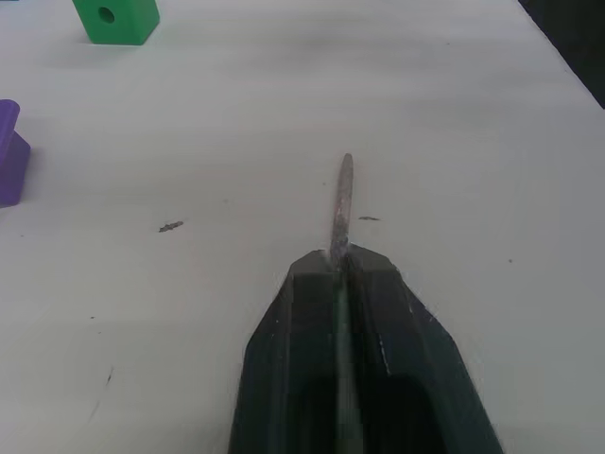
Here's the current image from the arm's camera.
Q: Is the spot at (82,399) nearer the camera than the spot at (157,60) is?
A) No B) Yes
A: B
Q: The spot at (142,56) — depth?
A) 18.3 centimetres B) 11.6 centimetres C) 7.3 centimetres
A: A
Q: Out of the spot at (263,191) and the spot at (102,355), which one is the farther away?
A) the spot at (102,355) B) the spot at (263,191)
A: B
